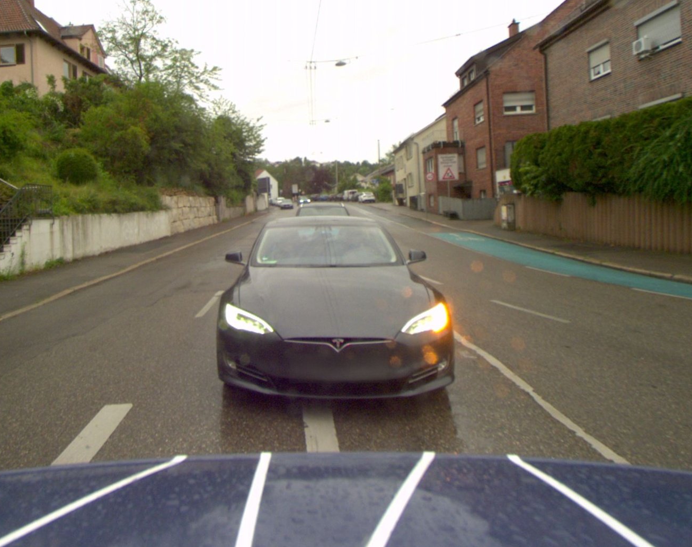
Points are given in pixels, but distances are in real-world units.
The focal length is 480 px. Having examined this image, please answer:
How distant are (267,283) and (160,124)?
74.9 feet

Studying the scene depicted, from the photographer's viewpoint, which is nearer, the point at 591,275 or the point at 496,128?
the point at 591,275

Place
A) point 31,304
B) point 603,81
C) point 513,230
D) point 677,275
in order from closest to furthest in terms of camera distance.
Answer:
point 31,304 < point 677,275 < point 603,81 < point 513,230

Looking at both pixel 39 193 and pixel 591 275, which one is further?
pixel 39 193

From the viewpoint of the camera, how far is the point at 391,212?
42970 millimetres

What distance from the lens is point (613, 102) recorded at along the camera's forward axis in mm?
19089

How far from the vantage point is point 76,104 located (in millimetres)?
22396

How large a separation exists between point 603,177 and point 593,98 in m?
6.93

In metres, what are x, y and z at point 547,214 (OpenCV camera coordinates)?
(7.26, -2.34, 19.39)

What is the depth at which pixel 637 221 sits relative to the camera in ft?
49.6

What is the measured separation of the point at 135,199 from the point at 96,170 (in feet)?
6.14

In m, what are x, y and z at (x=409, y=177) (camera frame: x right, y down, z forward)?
(5.76, -9.58, 48.09)

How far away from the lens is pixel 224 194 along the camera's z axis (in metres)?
38.5

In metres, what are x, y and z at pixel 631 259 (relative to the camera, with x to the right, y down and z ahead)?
(7.18, -0.50, 13.99)

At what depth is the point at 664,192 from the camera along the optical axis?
13438 millimetres

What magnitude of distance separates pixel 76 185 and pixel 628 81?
67.1 ft

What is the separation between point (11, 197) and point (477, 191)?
27863mm

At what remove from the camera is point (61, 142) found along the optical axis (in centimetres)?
1969

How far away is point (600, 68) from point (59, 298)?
22.0 metres

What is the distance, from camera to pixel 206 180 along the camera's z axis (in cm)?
3854

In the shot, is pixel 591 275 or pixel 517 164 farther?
pixel 517 164

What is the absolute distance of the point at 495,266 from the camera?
13586 mm

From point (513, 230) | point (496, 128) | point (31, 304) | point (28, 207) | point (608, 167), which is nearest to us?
point (31, 304)
